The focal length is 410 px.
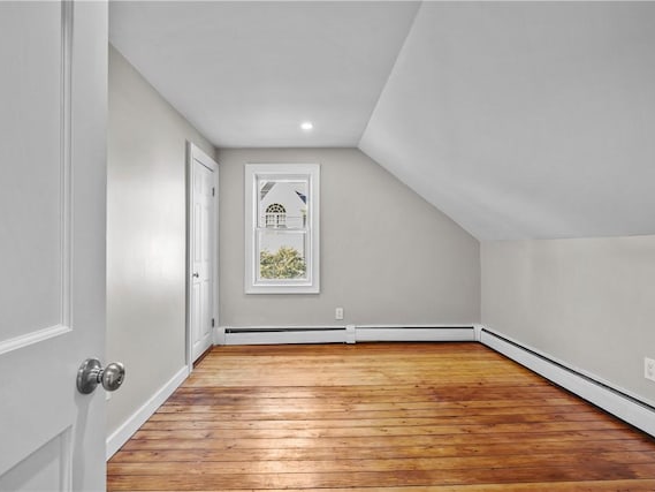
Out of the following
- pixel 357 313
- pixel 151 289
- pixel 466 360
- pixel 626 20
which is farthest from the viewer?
pixel 357 313

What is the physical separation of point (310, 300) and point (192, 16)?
3.26 meters

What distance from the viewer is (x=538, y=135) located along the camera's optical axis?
2.16 meters

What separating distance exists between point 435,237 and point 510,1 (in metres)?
3.37

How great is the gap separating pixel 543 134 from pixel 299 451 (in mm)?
2091

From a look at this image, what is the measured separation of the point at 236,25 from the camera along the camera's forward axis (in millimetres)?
2038

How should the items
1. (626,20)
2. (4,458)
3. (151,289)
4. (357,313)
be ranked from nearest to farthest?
(4,458), (626,20), (151,289), (357,313)

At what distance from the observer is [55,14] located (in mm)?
667

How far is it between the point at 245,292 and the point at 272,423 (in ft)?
7.28

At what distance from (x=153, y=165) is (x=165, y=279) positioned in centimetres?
82

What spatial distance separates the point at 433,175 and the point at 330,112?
3.64 ft

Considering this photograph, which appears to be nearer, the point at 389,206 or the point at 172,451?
the point at 172,451

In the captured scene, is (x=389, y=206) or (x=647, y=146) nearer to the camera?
(x=647, y=146)

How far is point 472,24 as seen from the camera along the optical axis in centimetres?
178

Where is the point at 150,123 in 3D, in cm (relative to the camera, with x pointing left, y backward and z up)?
(119, -271, 82)

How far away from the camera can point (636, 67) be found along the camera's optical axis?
1451 mm

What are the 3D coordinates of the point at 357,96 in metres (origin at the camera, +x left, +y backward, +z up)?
(-0.22, -3.04, 1.11)

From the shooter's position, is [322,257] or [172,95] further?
[322,257]

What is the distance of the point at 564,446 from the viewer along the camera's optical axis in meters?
2.28

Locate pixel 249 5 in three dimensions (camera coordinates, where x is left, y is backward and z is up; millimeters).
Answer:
(361, -1878, 1106)

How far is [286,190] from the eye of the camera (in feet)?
15.7

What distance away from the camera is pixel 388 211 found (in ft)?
15.5

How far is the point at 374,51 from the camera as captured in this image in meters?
2.33
